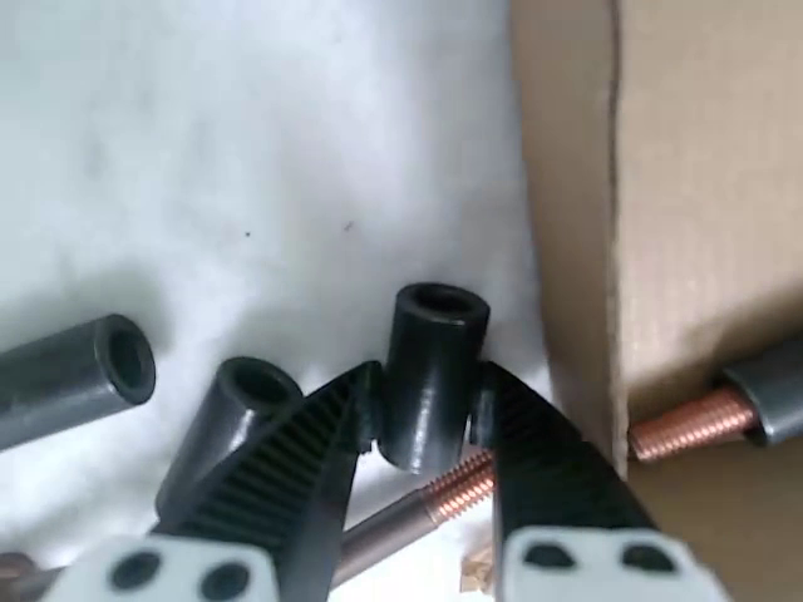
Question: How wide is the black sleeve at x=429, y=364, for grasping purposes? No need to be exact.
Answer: 2 centimeters.

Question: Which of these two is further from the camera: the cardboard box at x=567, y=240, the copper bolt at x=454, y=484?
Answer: The copper bolt.

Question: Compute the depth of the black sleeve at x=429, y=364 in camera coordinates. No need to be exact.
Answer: 12 centimeters.

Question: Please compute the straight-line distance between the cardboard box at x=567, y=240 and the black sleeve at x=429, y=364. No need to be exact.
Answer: 4 centimeters.

